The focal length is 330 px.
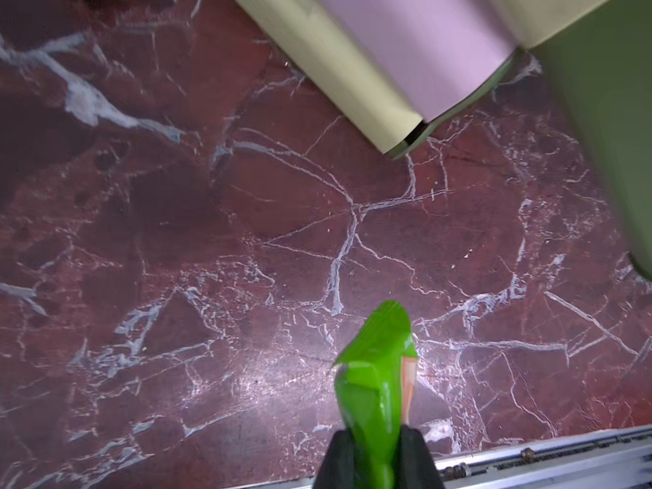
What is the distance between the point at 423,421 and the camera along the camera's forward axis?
0.271 m

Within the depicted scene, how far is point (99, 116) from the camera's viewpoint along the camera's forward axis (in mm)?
236

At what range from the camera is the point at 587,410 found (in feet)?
0.972

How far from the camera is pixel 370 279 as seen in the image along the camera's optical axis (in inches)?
10.25

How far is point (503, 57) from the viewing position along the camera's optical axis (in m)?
0.111

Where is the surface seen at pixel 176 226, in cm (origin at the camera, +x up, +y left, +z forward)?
(1.1, 9.9, 24.2)

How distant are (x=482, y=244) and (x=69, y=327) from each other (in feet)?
1.014

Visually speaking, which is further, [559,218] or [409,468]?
[559,218]

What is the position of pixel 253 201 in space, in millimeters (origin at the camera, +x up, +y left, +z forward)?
(29, 50, 248)

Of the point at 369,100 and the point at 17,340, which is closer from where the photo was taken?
the point at 369,100

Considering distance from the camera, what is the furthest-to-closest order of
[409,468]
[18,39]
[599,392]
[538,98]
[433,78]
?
[599,392], [538,98], [18,39], [433,78], [409,468]

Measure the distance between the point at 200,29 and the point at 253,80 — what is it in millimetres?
44

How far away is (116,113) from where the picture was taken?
237 mm

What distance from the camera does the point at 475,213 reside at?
0.272 metres

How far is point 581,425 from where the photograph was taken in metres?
0.296

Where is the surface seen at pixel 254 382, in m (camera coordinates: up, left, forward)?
(-0.096, 0.051, 0.250)

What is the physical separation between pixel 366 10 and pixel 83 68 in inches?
7.60

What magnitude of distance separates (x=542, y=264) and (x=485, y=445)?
169 millimetres

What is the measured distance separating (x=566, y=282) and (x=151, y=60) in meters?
0.382

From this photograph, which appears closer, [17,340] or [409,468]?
[409,468]

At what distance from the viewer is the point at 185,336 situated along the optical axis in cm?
24.3

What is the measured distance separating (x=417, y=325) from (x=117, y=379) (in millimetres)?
218

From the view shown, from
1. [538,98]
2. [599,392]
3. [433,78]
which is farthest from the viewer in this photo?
[599,392]
